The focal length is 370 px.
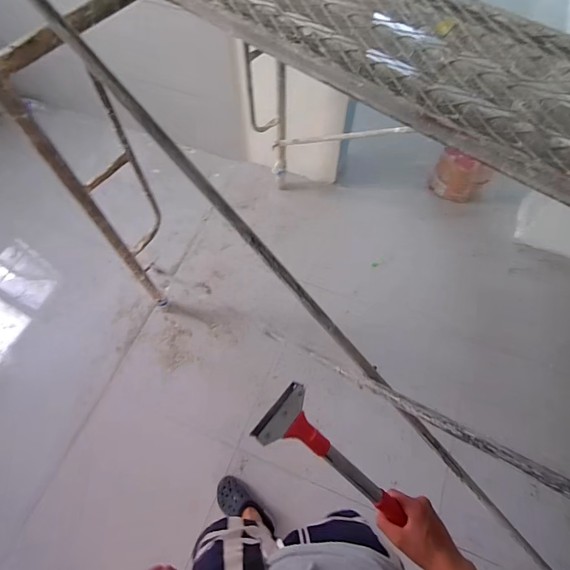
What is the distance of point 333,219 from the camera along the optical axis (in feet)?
7.91

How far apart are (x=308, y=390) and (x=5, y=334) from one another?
154.4 cm

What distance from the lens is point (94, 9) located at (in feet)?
2.63

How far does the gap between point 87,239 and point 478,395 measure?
2193 mm

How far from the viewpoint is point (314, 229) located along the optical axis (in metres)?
2.21

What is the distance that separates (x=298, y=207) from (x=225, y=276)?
0.62 meters

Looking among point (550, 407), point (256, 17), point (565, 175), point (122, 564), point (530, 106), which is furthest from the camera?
point (550, 407)

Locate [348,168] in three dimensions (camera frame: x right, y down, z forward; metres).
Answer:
(0.390, -0.711, 2.270)

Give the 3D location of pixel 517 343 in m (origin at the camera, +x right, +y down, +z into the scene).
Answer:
(1.190, 0.300, 1.896)

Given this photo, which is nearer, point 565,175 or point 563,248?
point 565,175

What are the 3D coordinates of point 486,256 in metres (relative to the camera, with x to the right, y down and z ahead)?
(1.100, -0.158, 2.030)

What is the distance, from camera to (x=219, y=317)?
1.81 meters

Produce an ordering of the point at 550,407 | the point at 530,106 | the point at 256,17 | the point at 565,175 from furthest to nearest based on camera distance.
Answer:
the point at 550,407, the point at 256,17, the point at 530,106, the point at 565,175

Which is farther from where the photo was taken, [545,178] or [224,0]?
[224,0]

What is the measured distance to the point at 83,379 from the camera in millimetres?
1735

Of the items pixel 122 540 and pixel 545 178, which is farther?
pixel 122 540

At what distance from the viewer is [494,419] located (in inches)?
75.05

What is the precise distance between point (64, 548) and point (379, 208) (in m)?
2.26

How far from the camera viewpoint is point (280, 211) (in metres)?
2.10

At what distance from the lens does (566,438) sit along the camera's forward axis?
1722mm

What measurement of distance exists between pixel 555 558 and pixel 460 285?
1260 millimetres

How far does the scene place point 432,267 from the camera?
217.8 cm

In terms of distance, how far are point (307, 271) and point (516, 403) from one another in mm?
1276
